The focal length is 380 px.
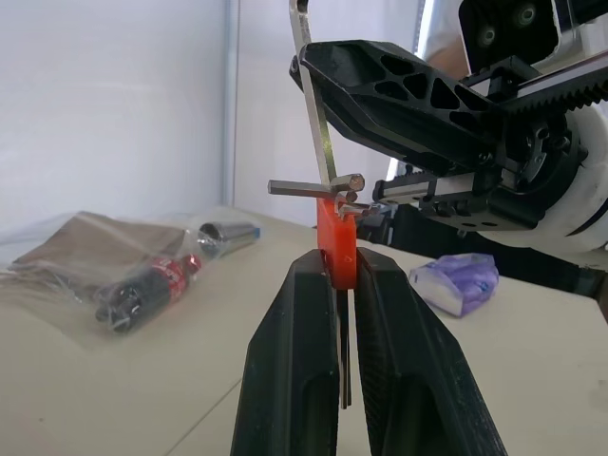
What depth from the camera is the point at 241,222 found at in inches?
27.09

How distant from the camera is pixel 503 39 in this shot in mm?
145

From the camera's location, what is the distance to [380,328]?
0.066 m

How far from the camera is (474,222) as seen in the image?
5.24 inches

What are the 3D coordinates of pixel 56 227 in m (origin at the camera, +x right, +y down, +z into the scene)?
(-0.371, -0.007, 0.565)

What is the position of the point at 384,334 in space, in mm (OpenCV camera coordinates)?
(14, 17, 64)

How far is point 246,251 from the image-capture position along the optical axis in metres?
0.685

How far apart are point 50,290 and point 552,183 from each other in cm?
52.5

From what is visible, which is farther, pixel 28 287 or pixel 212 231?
pixel 212 231

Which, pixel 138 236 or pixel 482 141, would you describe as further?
pixel 138 236

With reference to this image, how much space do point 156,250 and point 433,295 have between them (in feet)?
1.309

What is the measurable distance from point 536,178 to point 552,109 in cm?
2.3

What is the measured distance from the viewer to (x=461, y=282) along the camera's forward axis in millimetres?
549

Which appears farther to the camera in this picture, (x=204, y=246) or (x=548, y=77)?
(x=204, y=246)

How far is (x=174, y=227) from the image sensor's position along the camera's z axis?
0.556 meters

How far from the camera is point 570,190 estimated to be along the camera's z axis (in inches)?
5.23

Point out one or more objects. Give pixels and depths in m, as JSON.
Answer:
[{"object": "holder", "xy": [337, 242], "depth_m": 0.088}, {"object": "loose hex key", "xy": [318, 114], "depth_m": 0.100}]
